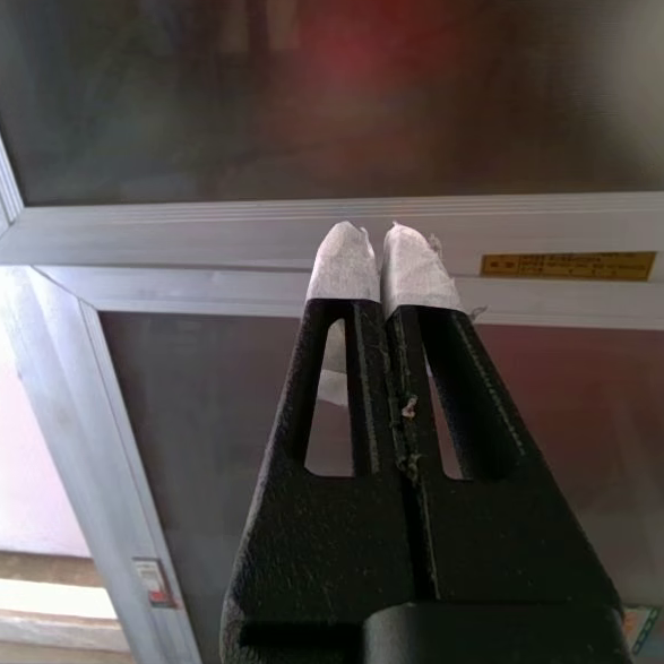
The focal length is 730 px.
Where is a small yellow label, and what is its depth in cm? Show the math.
Pixel: (568, 265)
Edge pixels: (480, 266), (653, 266)
Span in the image = 653 - 480 = 173 px
Real span: about 8.7 cm
Depth = focal length * real span / span in the image = 730 * 8.7 / 173 = 36.7 cm
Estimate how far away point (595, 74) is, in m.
0.33
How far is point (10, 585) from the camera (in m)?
1.09
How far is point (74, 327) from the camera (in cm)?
44.7
